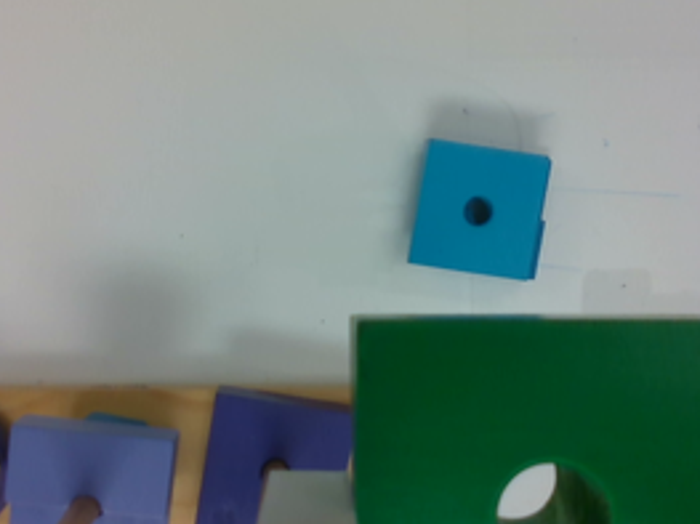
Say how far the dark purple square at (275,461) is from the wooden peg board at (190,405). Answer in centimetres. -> 5.9
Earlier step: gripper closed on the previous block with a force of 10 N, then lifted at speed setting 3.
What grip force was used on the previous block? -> The gripper closed on the previous block with 10 N.
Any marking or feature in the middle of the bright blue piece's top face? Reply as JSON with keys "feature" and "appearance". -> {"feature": "hole", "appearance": "small, dark and round"}
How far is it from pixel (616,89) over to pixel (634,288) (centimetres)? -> 11.8
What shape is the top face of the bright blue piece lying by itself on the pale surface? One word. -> Square
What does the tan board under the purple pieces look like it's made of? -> It looks like it's made of wood.
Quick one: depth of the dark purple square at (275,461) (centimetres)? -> 44.7
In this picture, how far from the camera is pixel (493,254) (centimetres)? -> 46.1
